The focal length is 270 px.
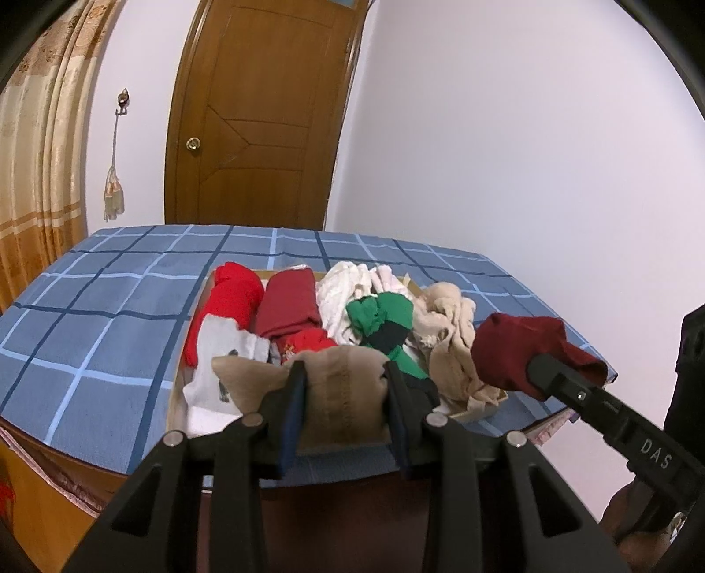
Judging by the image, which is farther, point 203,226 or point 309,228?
point 309,228

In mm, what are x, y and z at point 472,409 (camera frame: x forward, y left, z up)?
(203, -110, -93)

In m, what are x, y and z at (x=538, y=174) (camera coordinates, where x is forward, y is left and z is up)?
(0.538, -0.525, 0.347)

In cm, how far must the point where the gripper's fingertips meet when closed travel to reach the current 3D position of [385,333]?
12.4

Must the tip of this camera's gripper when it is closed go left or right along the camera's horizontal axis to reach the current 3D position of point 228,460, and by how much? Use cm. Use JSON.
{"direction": "left", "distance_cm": 3.1}

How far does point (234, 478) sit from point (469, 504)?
5.7 centimetres

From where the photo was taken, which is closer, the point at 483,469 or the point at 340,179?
the point at 483,469

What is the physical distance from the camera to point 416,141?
90.9cm

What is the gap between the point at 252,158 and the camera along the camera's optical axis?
1107 millimetres

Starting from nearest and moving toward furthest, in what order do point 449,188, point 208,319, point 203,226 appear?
point 208,319 < point 203,226 < point 449,188

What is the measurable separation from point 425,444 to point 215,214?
1354 millimetres

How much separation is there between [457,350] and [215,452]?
22.4 cm

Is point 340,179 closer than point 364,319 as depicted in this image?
No

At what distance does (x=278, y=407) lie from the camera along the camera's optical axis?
0.084m

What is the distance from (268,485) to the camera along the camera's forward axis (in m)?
0.153

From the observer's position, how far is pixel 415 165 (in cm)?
94.5

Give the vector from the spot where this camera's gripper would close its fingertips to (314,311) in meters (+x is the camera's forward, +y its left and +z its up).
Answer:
(0.126, 0.029, 0.026)

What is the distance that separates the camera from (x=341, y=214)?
145.1cm

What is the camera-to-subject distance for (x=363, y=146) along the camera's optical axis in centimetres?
119.7

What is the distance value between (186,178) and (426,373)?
126.0 centimetres

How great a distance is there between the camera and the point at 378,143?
109.6 cm

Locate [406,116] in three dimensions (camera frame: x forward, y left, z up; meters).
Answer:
(0.916, -0.255, 0.771)

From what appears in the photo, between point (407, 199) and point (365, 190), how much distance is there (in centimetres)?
30.2

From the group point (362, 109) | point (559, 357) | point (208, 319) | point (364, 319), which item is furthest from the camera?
point (362, 109)

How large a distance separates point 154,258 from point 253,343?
33.5 cm

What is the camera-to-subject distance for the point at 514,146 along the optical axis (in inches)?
22.63

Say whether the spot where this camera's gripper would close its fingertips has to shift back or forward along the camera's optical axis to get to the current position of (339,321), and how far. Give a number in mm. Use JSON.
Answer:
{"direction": "forward", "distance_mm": 146}
